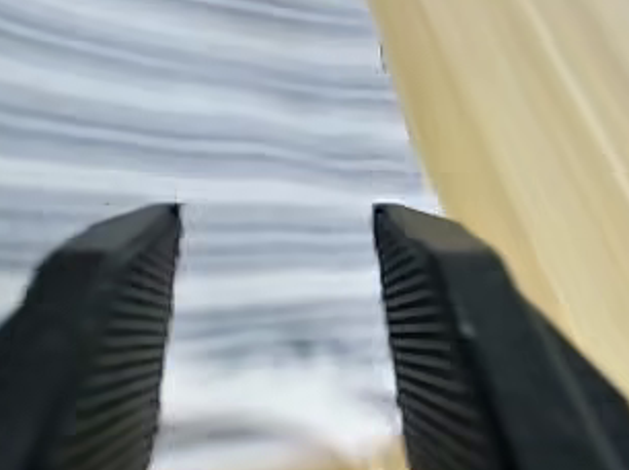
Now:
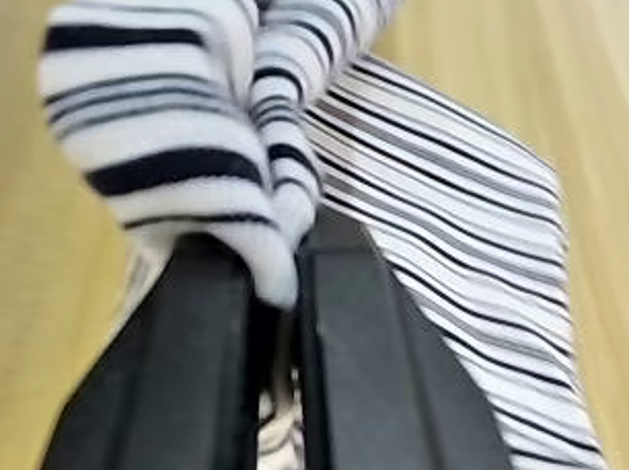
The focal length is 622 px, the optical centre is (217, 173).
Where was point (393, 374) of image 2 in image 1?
on the gripper
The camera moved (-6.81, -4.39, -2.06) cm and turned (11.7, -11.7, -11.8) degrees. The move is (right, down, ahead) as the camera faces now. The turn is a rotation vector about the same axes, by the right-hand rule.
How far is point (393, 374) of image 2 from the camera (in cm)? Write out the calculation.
In image 1: it moves with the camera, so can't triangulate
Depth by eye ≈ 6.2 cm
